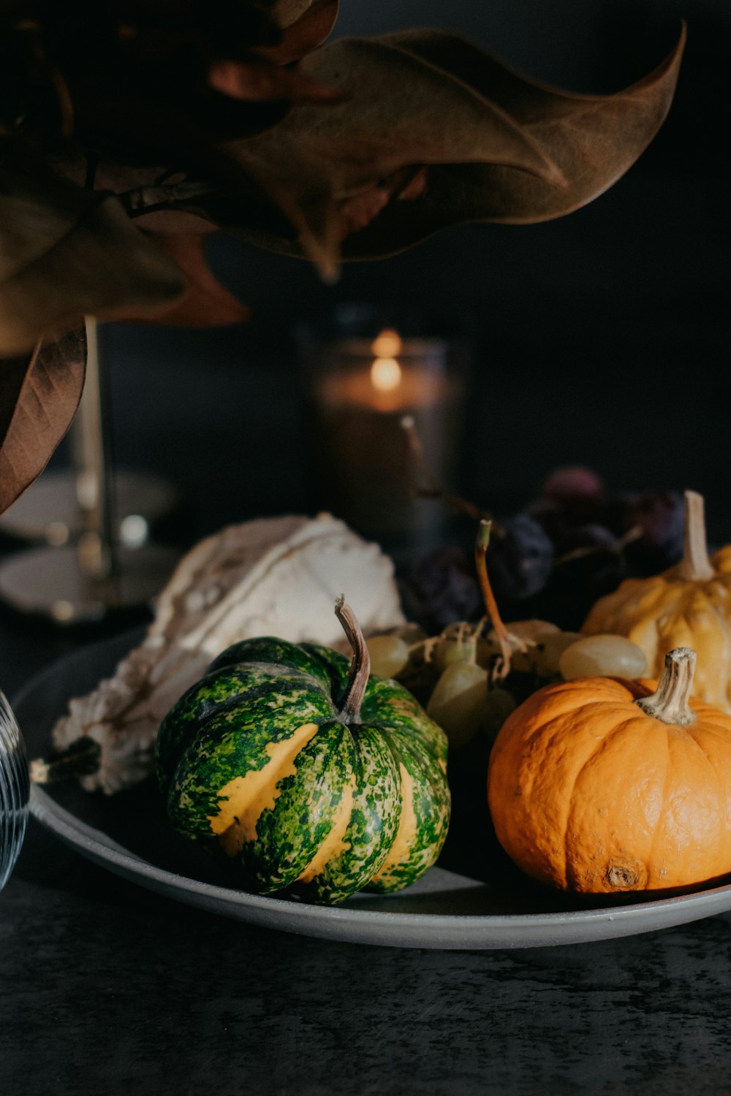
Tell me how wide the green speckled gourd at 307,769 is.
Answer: 3.1 inches.
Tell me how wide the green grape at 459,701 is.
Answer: 0.6 inches.
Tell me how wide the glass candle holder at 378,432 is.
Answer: 2.6 inches.
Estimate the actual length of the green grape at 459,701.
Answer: 1.0 inches.
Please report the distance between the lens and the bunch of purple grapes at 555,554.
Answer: 25.1 inches.
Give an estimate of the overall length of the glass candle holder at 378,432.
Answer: 3.9 inches.
